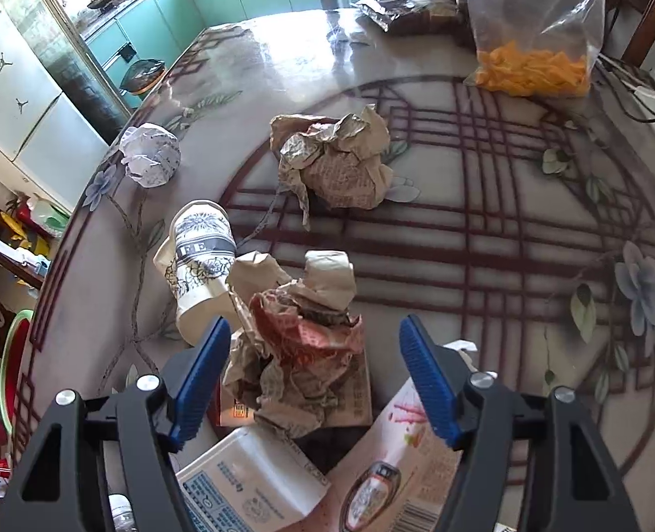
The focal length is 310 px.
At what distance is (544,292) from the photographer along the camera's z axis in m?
0.174

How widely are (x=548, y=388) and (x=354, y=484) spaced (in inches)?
5.28

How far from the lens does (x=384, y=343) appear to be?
0.183 m

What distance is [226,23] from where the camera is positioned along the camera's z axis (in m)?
1.927

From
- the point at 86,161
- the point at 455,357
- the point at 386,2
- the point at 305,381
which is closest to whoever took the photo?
the point at 455,357

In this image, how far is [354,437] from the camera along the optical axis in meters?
0.162

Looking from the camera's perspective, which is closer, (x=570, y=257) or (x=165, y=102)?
(x=570, y=257)

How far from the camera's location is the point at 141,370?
7.80 inches

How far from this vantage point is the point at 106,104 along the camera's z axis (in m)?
1.248

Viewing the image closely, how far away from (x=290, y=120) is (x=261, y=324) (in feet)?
0.477

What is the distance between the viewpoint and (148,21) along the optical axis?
1.358 metres

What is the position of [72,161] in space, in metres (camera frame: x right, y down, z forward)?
(-1.392, -0.538, 1.186)

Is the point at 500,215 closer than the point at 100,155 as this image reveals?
Yes

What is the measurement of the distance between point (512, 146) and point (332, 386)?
9.48 inches

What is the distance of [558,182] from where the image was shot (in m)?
0.202

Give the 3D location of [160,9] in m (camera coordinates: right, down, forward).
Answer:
(-1.213, -1.848, 1.404)
